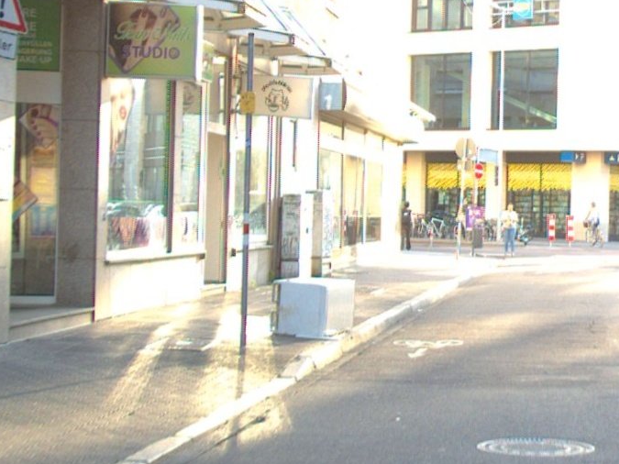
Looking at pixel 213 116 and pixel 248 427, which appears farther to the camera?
pixel 213 116

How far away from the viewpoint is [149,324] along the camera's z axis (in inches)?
653

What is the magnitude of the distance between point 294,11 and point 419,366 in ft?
35.1

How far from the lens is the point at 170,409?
11.4m

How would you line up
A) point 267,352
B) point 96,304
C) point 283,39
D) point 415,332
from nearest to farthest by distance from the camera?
point 267,352, point 96,304, point 415,332, point 283,39

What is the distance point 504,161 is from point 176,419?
5755 centimetres

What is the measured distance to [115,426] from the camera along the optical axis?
10.5m

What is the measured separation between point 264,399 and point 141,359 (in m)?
2.00

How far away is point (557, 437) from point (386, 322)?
9.16 m

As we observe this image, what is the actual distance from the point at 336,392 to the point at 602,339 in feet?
17.7

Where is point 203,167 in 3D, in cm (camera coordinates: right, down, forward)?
(-147, -87, 2128)

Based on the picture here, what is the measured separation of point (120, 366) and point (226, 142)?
9867mm

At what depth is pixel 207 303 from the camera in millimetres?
19894

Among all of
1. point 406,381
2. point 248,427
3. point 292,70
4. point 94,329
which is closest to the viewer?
point 248,427

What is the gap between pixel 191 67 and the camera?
16.8 m

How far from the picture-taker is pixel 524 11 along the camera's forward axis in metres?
65.0

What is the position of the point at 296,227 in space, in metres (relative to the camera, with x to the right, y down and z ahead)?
(-0.20, -0.07, 26.01)

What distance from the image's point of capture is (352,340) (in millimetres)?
16453

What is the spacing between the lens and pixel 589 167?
6438cm

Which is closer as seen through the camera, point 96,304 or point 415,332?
point 96,304

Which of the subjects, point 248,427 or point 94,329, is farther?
point 94,329

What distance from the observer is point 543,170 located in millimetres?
66430

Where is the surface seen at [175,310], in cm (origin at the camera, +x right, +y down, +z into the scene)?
(-161, 91, 1857)
